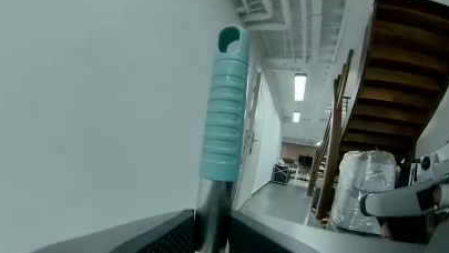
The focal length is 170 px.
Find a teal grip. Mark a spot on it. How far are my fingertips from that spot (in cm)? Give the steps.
Where the fingertips would meet: pixel (221, 205), depth ≈ 11.0 cm
Teal grip: pixel (221, 157), depth ≈ 9.4 cm
Ahead = object depth - fingertip depth = 9.4 - 11.0 = -1.6 cm
Right of the fingertips ≈ -0.2 cm
Down from the fingertips ≈ -3.7 cm
Straight-line distance = √(ahead² + right² + down²) = √((-1.6)² + (-0.2)² + (-3.7)²) = 4.0 cm
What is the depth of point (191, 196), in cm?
117.2
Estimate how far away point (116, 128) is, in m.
0.626
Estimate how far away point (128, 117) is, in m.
0.666
